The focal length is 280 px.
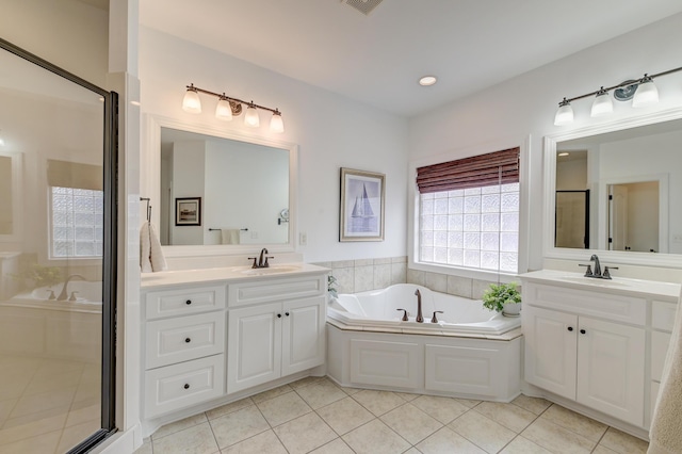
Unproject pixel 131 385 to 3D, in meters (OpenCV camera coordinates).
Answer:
(-0.81, 0.61, 1.07)

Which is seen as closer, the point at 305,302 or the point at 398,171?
the point at 305,302

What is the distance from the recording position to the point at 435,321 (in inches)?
90.1

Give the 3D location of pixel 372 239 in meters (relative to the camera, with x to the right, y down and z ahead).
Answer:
(0.37, 0.14, 3.24)

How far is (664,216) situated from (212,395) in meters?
3.28

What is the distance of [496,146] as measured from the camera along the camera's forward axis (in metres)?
2.74

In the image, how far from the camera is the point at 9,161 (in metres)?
1.13

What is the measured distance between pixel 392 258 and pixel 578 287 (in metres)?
1.84

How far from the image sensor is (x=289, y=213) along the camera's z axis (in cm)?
266

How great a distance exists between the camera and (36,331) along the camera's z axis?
1.23 m

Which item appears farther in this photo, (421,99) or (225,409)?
(421,99)

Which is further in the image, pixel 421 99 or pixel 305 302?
pixel 421 99

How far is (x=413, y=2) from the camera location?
173 cm

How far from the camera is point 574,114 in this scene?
89.1 inches

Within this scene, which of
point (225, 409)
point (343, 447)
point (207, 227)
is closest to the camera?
point (343, 447)

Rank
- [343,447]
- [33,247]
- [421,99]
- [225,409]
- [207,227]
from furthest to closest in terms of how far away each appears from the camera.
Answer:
1. [421,99]
2. [207,227]
3. [225,409]
4. [343,447]
5. [33,247]

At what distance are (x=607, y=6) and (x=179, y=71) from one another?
2.95 m

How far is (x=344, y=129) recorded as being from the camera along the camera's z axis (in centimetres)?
302

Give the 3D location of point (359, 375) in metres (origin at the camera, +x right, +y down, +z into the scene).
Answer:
(0.15, 1.17, 2.19)

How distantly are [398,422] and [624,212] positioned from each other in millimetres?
2233

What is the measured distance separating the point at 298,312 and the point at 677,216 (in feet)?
8.86

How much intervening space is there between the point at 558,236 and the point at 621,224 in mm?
387

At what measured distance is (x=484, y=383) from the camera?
203 cm
